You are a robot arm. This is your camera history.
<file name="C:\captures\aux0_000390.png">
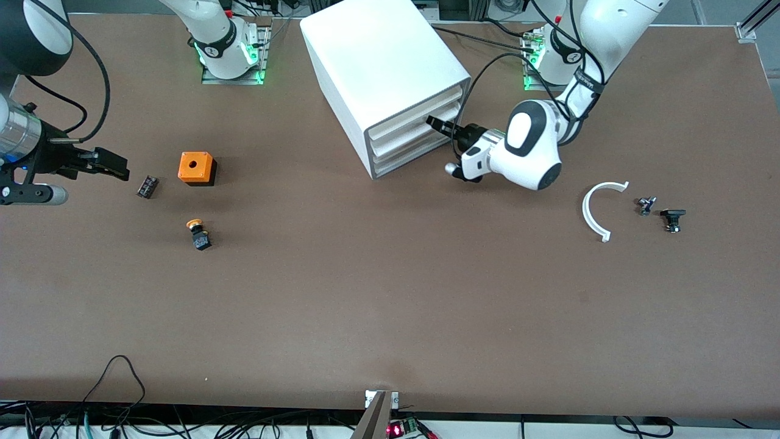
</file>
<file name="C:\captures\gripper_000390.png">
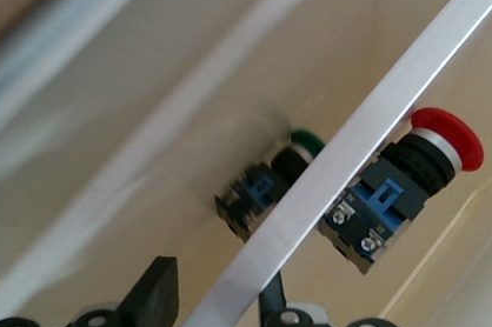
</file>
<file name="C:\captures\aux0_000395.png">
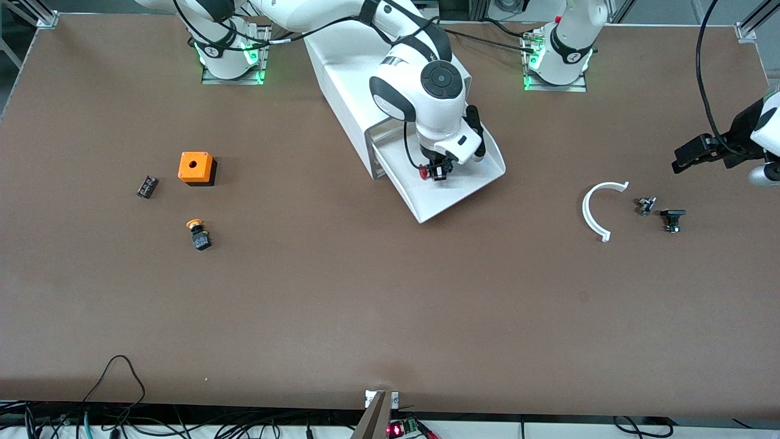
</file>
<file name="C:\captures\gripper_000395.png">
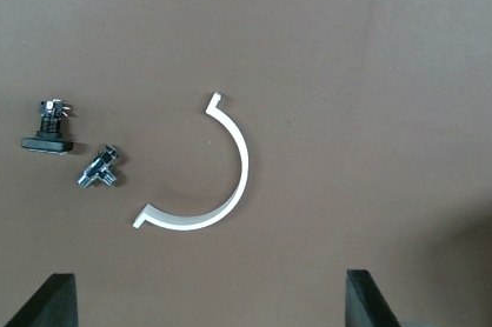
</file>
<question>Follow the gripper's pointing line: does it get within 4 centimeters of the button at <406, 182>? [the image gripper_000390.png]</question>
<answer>no</answer>
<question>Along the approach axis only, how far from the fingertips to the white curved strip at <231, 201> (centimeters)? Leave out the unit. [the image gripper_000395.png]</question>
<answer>38.8</answer>
